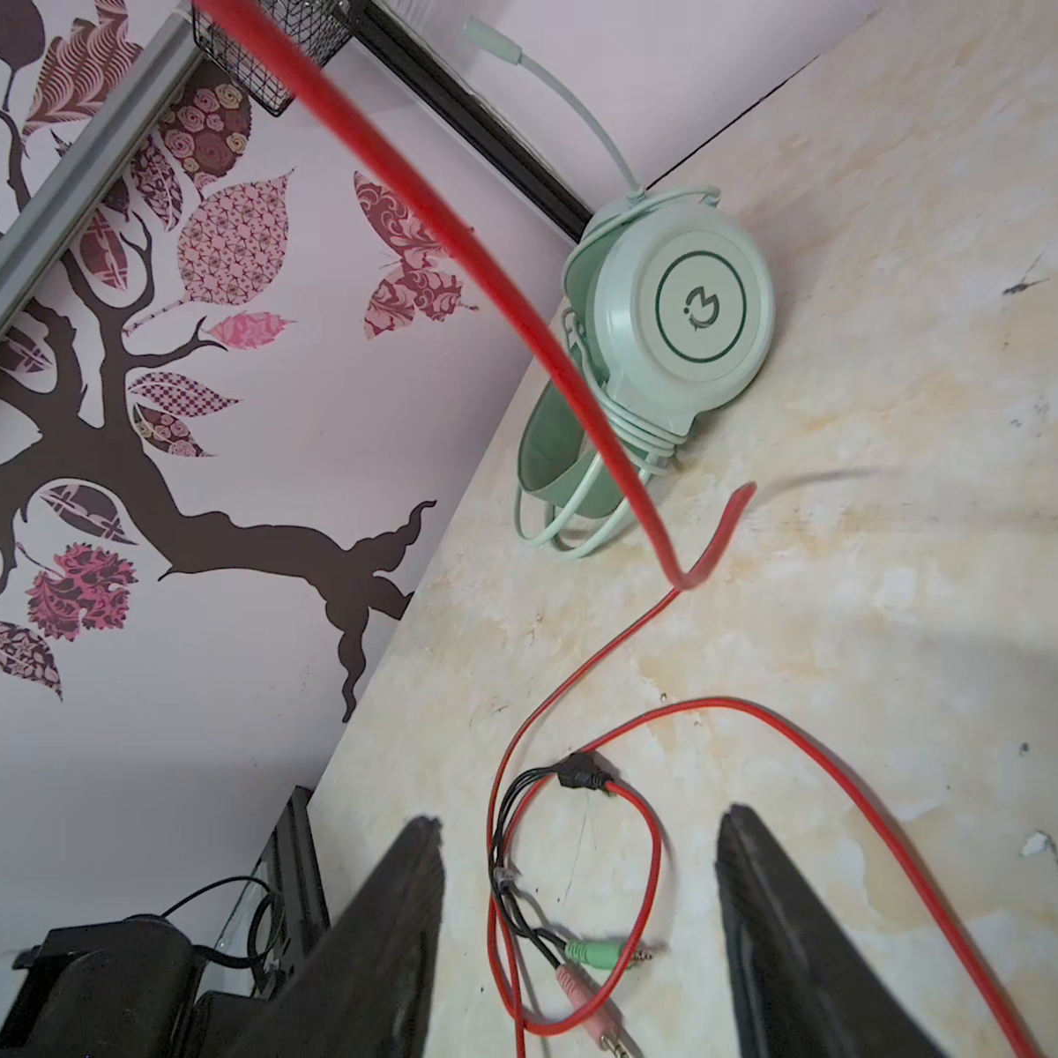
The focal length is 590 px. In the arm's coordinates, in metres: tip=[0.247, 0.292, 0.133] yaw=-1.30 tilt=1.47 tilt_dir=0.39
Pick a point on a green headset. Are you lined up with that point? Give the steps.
Green headset: pixel (664, 277)
Spot straight below the gripper: (959, 1013)
Error right in the image: about 0.038 m (measured parallel to the ground, though from here the point appears left of the landing spot)
Error up in the image: about 0.251 m
Image right, in the arm's axes = (cos(yaw), sin(yaw)) = (cos(-1.30), sin(-1.30)) = (0.267, -0.964)
Image up, in the arm's axes = (-sin(yaw), cos(yaw)) = (0.964, 0.267)
Move = error right * image right + error up * image up = 0.038 * (0.267, -0.964) + 0.251 * (0.964, 0.267) = (0.252, 0.030) m
Target = tip + move = (0.247, 0.292) + (0.252, 0.030) = (0.499, 0.322) m
Length of the move = sqrt(0.252^2 + 0.030^2) = 0.254 m
Lined up (within 0.02 m)? 0.254 >= 0.02, so no
